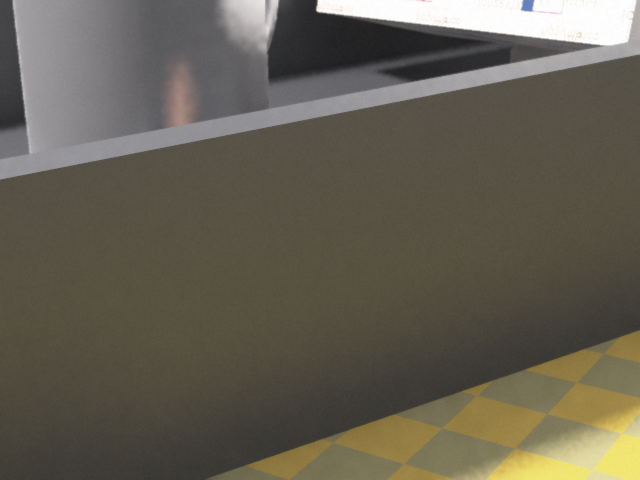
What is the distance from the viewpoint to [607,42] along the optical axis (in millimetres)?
425

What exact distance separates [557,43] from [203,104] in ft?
0.46

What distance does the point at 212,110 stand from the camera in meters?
0.43

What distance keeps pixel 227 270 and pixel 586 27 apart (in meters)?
0.22

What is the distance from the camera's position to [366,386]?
0.957 feet

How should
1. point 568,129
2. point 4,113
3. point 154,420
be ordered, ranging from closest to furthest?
point 154,420
point 568,129
point 4,113

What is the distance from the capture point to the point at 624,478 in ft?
0.89

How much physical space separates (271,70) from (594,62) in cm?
30.6

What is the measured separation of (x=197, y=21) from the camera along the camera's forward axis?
0.42 meters

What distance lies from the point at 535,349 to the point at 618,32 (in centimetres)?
14.8

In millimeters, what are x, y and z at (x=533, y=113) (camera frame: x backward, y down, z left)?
(-295, -29, -49)

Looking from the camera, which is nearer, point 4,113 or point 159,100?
point 159,100

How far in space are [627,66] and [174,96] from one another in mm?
169

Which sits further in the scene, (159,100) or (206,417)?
(159,100)

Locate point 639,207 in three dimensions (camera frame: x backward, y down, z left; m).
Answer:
(-0.324, -0.008, -0.081)

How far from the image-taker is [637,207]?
1.061 ft

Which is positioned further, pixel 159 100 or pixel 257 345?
pixel 159 100

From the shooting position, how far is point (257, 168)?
25.8cm

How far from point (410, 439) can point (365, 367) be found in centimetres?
1.9

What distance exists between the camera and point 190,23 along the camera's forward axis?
41.7 cm

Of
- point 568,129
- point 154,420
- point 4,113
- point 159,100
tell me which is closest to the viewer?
point 154,420

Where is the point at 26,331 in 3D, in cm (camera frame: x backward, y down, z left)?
(-24.1, 1.7, 5.5)

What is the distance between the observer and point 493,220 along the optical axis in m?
0.30
